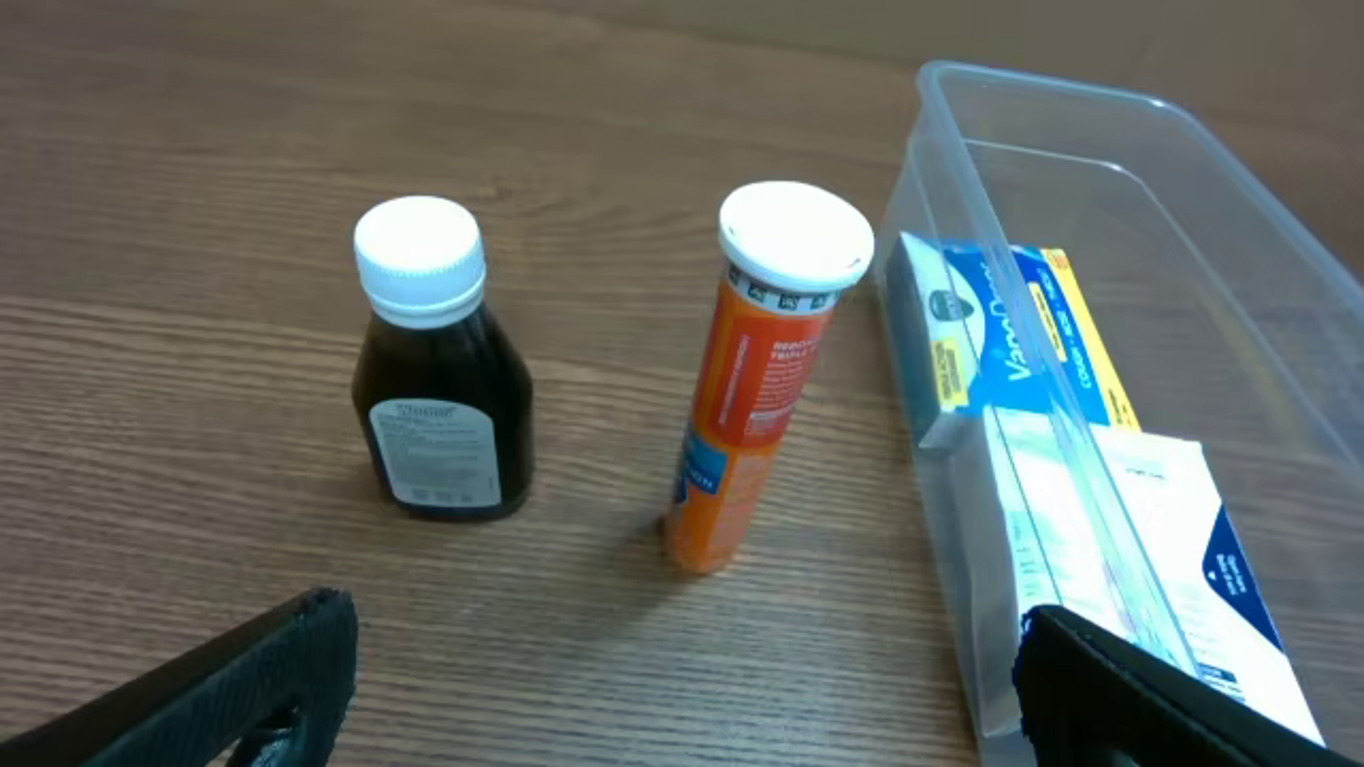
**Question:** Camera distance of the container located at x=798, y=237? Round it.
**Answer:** 15cm.

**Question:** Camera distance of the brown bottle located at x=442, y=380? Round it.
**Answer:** 19cm.

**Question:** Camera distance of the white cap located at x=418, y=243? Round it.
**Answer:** 16cm.

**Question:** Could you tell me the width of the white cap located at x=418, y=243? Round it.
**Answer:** Approximately 3cm.

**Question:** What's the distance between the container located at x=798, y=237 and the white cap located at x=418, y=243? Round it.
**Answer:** Around 9cm, point to point.

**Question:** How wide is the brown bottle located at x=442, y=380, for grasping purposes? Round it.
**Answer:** I'd put it at 4cm.

